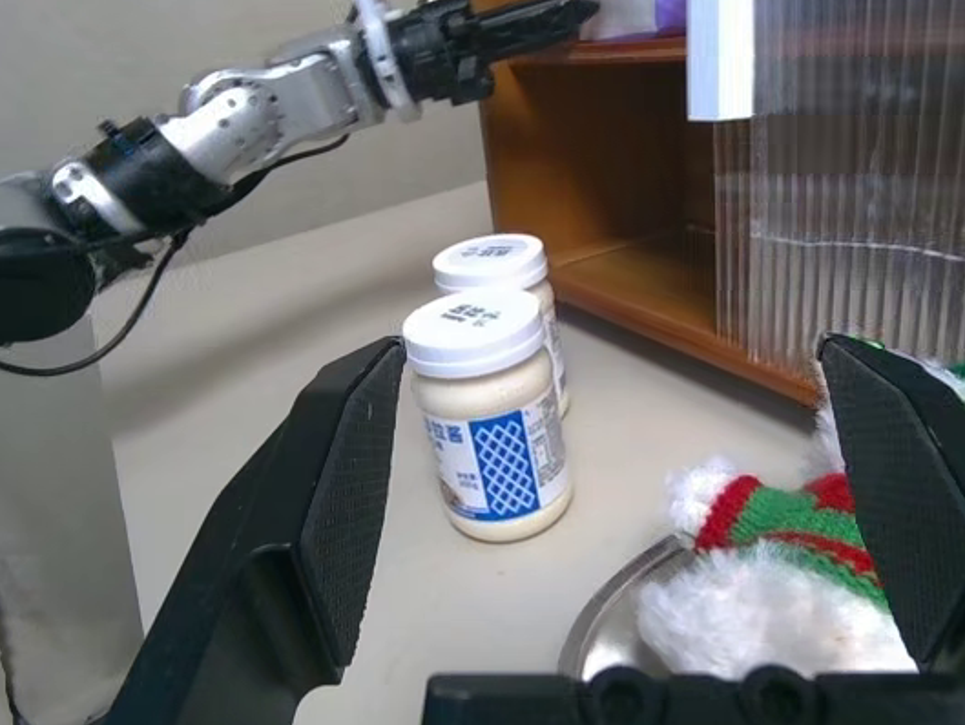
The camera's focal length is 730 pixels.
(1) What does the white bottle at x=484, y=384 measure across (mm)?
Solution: About 54 millimetres, judging by the image.
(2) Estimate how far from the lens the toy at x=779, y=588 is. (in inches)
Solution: I'd say 7.1 inches.
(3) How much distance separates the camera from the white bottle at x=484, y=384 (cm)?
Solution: Depth: 27.8 centimetres.
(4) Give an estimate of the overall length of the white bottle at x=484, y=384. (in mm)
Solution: Around 105 millimetres, longest side.
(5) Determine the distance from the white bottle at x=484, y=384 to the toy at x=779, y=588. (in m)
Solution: Approximately 0.136 metres.
